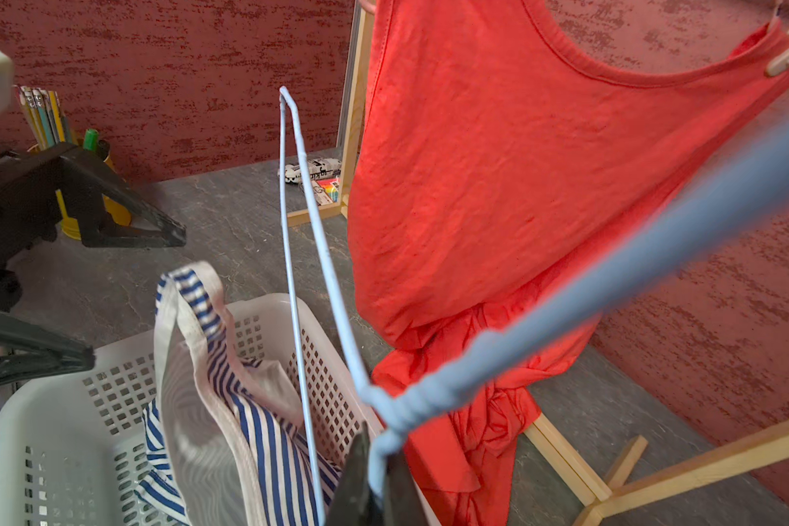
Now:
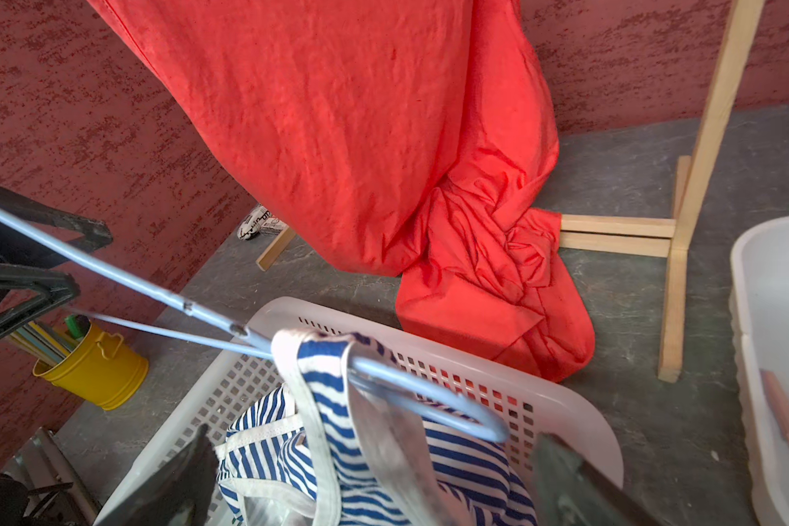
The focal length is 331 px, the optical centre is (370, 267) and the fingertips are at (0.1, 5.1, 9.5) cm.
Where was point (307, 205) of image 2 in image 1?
[382, 269]
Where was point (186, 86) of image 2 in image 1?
[382, 139]
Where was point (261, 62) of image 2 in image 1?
[445, 162]
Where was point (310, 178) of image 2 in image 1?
[402, 255]
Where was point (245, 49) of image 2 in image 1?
[443, 146]
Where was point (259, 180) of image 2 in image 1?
[367, 229]
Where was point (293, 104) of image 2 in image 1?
[439, 203]
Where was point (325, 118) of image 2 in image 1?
[450, 228]
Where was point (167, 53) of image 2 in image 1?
[392, 110]
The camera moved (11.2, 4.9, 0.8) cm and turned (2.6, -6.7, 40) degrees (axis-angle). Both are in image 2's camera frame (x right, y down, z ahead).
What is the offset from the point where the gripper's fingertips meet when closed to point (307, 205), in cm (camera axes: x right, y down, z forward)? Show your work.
Match in image 1: (382, 269)
Lens distortion: small
With the camera's turn undone = (382, 269) rotated by (-2.6, 6.7, -40) degrees = (422, 262)
Shift in x = 422 - 307 = 115 px
Pixels from centre = 422 - 370 = 52 px
Depth = (focal length × move right - pixels from centre × move ahead) / shift = (331 × 11.2 - 52 × 0.8) / 115 = (3707.2 - 41.6) / 115 = 3665.6 / 115 = 31.9 cm
Right of the camera ≈ -6.1 cm
Down from the camera ≈ -5.5 cm
From the fingertips = (right, down, depth) - fingertips = (-6.1, -5.5, 31.9) - (0.1, 5.1, 9.5) = (-6.2, -10.6, 22.4) cm
Between the fingers? no
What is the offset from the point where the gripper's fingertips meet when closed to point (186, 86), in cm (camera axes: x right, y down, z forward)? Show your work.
Match in image 1: (382, 139)
Lens distortion: small
With the camera's turn undone = (382, 139) rotated by (-2.6, 6.7, -40) degrees = (339, 164)
Shift in x = 339 - 186 = 153 px
Pixels from centre = 339 - 370 = -31 px
Depth = (focal length × move right - pixels from centre × move ahead) / shift = (331 × 11.2 - (-31) × 0.8) / 153 = (3707.2 - (-24.8)) / 153 = 3732 / 153 = 24.4 cm
Right of the camera ≈ -13.6 cm
Down from the camera ≈ -12.4 cm
From the fingertips = (right, down, depth) - fingertips = (-13.6, -12.4, 24.4) - (0.1, 5.1, 9.5) = (-13.7, -17.5, 14.9) cm
Between the fingers? no
